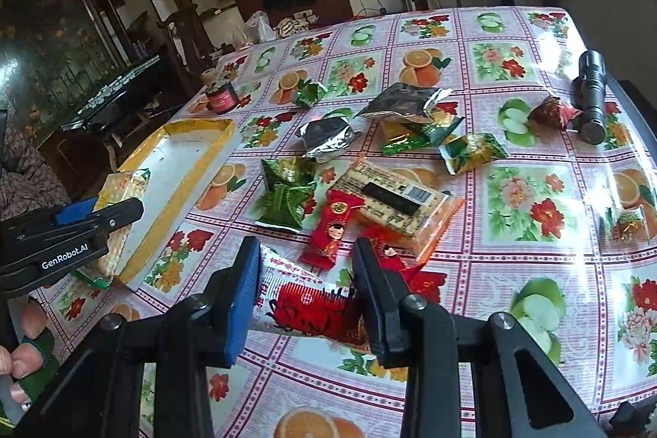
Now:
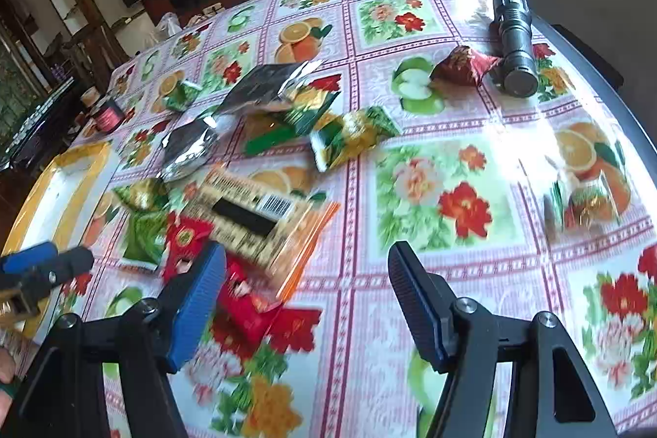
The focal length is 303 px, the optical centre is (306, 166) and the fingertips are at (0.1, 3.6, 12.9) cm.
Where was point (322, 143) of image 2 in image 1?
[449, 154]
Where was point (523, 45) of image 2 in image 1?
[598, 102]
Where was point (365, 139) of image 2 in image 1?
[483, 156]
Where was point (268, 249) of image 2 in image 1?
[414, 224]
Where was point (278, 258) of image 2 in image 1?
[422, 231]
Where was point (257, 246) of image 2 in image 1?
[404, 222]
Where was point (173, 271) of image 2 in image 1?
[323, 235]
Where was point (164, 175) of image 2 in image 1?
[308, 157]
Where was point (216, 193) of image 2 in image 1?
[364, 179]
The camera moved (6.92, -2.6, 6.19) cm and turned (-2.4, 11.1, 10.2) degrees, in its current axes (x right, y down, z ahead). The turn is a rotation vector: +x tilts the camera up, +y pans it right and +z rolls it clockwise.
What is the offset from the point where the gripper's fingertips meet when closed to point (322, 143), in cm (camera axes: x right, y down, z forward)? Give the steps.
Match in image 1: (449, 154)
Lens distortion: too large to triangulate
Estimated depth ~ 23.4 cm
Right of the camera = (x - centre x) * depth / focal length = (322 - 306) * 23.4 / 303 = 1.2 cm
Down from the camera = (y - centre y) * depth / focal length = (143 - 166) * 23.4 / 303 = -1.8 cm
Offset = (right, down, depth) - fingertips = (1.2, -1.8, 23.4) - (0.1, 3.6, 12.9) = (1.1, -5.4, 10.5) cm
Between the fingers? no
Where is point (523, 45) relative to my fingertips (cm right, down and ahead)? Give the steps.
Match in image 1: (598, 102)
Lens distortion: too large to triangulate
Estimated depth ~ 20.3 cm
Right of the camera ~ 19.6 cm
Down from the camera ~ -10.9 cm
Offset = (right, down, depth) - fingertips = (19.6, -10.9, 20.3) - (0.1, 3.6, 12.9) = (19.5, -14.5, 7.4) cm
Between the fingers? no
